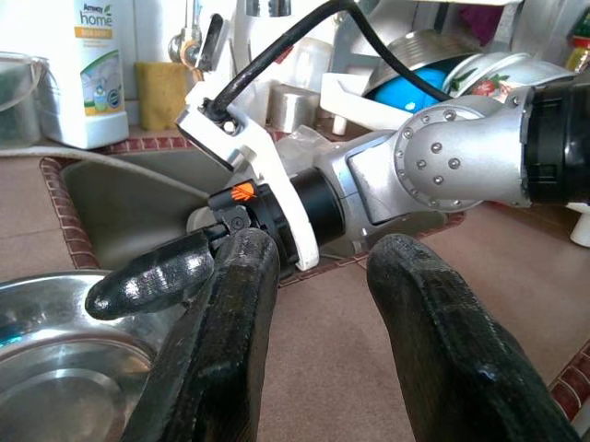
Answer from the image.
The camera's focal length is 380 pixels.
I need to know which is nearer the camera, point 513,253 or point 285,212. Use a full sentence. Comparing point 513,253 and point 285,212, the smaller distance from the camera belongs to point 285,212.
How far from the camera would you say point 137,238 is in centimeters? Use a full sentence. The range from the camera to point 137,238 is 51 cm.
Distance from camera: which is greater, point 63,320 or point 62,87? Use a full sentence. For point 63,320 versus point 62,87, the deeper object is point 62,87.
How far away does point 336,332 sit from the point where this was shot in centimeters? Use a full sentence. From where the picture was taken, point 336,332 is about 22 cm away.
How far into the scene is point 411,189, counting from the camera in centimeters? Use a full sentence. Looking through the camera, point 411,189 is about 20 cm away.
Find the distance between point 137,238 and point 63,320. I need it in centimeters. Use a full sentence. Going straight from point 137,238 to point 63,320 covers 34 cm.
Determine the distance from point 336,332 to point 411,189. I need it in centimeters. Use a full sentence. In the real scene, point 336,332 and point 411,189 are separated by 9 cm, point to point.
Report the point-to-point distance between point 513,253 and point 285,212. I need it in centimeters. Use a full sentence. The distance separating point 513,253 and point 285,212 is roughly 25 cm.
